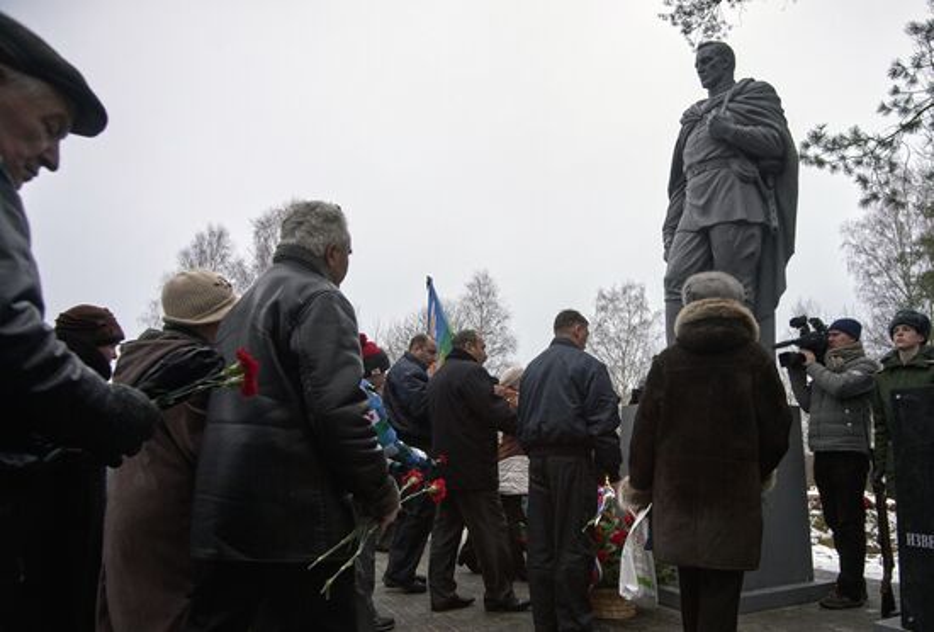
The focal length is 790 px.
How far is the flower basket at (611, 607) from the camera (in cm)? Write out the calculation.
Endpoints: (592, 605), (636, 606)
Physical size ≈ 29.8 cm
Size in pixels = √((636 − 592)² + (606 − 605)²) = 44 px
Distance = focal length × physical size / size in pixels = 790 × 29.8 / 44 = 535.0 cm
